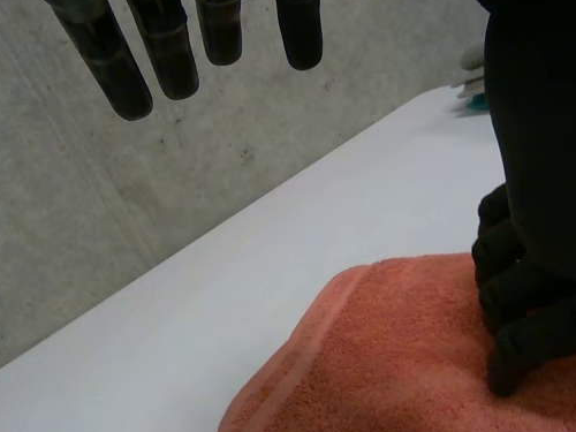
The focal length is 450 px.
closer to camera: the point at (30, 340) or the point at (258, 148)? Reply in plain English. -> It looks like the point at (30, 340) is nearer.
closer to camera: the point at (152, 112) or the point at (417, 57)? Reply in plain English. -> It looks like the point at (152, 112) is nearer.
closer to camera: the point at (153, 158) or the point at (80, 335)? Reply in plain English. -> It looks like the point at (80, 335) is nearer.
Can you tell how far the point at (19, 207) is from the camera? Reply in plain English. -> Depth: 0.574 meters.
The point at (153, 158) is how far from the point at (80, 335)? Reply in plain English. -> Just about 0.256 meters.
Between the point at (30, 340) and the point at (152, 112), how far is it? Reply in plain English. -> I'd say 0.343 meters.
